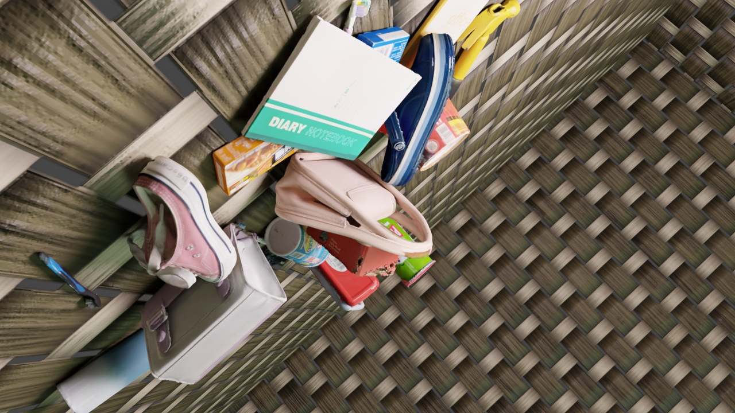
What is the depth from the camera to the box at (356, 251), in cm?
86.6
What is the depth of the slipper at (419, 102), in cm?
78.1
